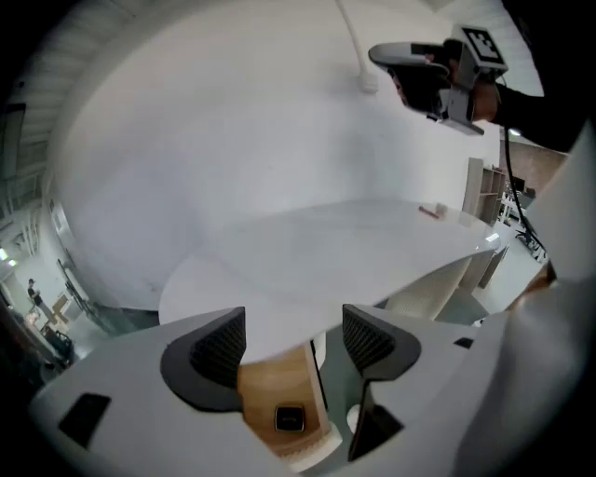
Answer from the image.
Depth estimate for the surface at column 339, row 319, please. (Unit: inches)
Approx. 7.6 inches.

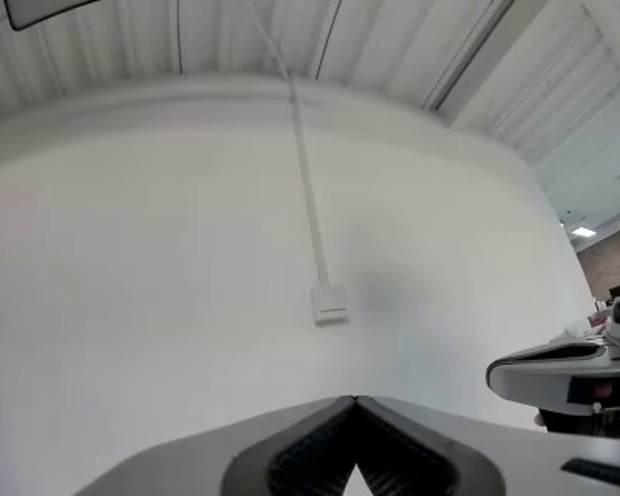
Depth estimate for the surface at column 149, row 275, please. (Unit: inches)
Approx. 20.8 inches.

